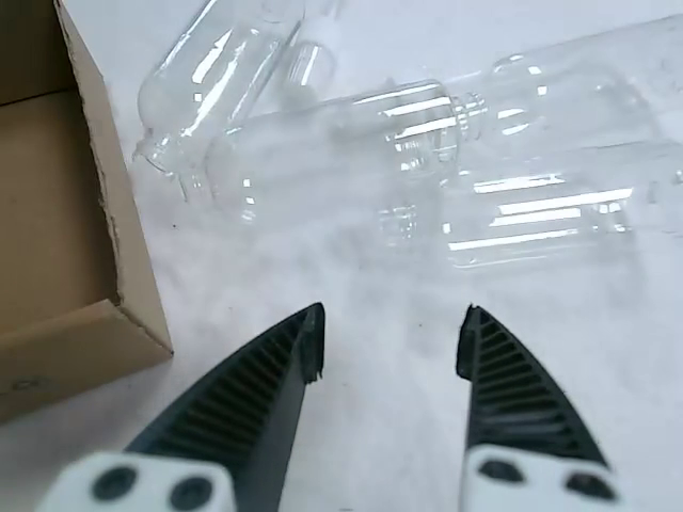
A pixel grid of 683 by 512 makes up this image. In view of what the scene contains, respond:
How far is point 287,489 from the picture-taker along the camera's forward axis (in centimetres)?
15.9

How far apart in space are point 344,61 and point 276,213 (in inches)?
3.64

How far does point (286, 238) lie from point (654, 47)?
21.9 cm

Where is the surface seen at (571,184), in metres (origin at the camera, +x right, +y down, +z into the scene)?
(0.097, -0.032, 0.213)

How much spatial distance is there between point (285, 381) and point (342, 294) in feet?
0.284

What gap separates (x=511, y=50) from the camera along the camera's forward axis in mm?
247

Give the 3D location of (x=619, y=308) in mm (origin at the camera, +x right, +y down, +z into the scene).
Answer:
(105, 20, 189)

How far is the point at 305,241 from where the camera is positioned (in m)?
0.199

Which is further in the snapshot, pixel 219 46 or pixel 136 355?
pixel 219 46

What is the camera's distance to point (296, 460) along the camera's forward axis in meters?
0.163

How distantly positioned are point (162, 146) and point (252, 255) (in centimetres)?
7.0

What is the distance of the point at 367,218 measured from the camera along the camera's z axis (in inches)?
8.04

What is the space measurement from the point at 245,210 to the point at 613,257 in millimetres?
154

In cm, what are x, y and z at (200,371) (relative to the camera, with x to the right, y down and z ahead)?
(-5.5, 4.2, 17.6)

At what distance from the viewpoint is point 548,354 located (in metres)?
0.181

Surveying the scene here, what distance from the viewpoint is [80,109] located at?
0.226 metres

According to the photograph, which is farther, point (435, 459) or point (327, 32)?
point (327, 32)

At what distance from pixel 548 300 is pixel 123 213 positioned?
16.2 cm

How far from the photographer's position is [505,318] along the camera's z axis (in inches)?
7.33

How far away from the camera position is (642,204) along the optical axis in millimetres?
210

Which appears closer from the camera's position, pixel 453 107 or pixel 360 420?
pixel 360 420
